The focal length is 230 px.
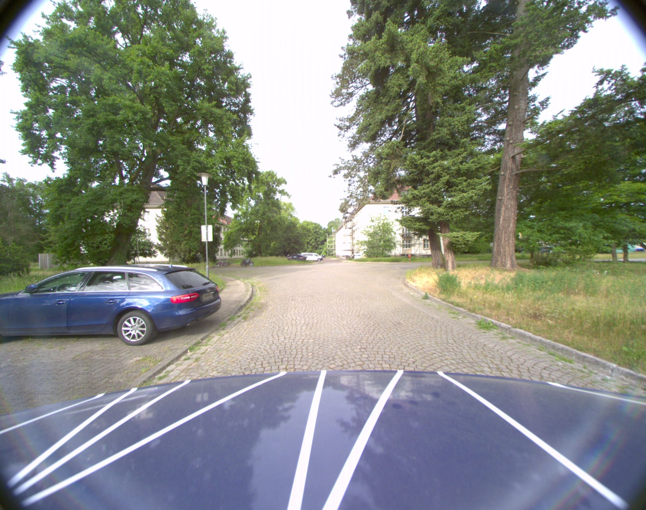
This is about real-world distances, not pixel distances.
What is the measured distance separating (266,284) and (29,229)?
79.3m

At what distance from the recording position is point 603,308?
5.44m

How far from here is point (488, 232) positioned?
1674 centimetres

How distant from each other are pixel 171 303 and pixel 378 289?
836cm

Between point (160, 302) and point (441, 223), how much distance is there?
1190 cm

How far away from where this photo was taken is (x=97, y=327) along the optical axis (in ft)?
13.1

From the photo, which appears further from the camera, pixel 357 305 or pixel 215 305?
pixel 357 305

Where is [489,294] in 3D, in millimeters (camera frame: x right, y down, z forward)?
(4772, 1064, 6546)

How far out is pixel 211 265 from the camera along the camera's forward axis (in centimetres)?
3407

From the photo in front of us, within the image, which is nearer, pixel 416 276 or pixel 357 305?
pixel 357 305

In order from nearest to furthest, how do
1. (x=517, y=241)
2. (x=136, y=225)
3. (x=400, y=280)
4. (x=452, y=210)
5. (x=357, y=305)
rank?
1. (x=357, y=305)
2. (x=452, y=210)
3. (x=517, y=241)
4. (x=400, y=280)
5. (x=136, y=225)

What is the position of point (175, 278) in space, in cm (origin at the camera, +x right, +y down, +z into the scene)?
(-308, 44, 468)

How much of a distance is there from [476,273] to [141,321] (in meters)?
13.0

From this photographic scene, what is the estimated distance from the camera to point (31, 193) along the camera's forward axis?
56697 mm

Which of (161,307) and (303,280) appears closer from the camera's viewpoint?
(161,307)

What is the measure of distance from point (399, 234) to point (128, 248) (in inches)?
1686

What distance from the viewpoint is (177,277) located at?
470 centimetres

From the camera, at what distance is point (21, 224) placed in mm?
55302

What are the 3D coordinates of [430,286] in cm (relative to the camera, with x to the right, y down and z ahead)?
(449, 121, 960)

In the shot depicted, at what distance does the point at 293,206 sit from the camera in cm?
7958

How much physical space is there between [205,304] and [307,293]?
5.32 metres

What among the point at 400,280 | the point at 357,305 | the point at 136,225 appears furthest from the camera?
the point at 136,225

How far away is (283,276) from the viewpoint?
59.1ft
